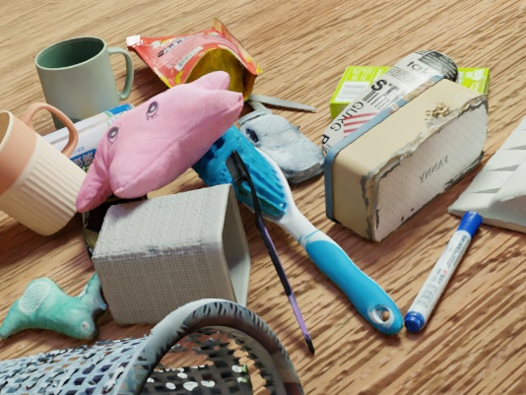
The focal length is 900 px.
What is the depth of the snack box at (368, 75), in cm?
97.9
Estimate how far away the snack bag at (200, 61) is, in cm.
110.2
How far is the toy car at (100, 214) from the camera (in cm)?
89.5
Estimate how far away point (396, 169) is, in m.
0.791
